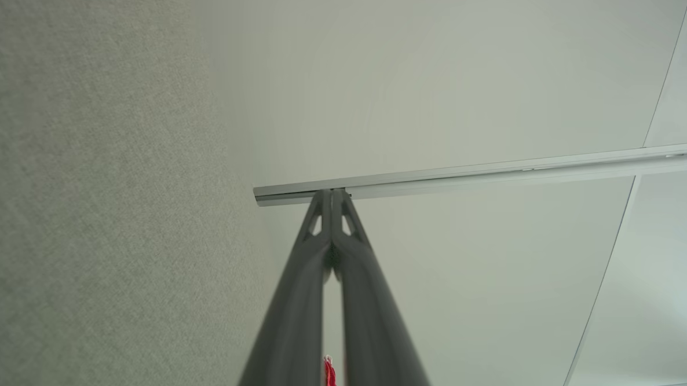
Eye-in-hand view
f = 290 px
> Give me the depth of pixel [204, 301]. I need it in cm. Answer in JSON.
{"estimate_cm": 25.8}
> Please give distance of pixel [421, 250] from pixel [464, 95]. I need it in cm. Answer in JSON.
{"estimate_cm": 40.3}
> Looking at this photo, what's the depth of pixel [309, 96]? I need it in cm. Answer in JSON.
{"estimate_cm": 63.1}
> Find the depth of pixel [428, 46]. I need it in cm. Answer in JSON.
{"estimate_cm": 57.6}
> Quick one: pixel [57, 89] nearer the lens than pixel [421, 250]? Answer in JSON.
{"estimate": true}
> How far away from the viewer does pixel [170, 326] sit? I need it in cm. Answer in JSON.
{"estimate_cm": 21.5}
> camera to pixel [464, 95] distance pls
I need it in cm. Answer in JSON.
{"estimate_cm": 61.7}
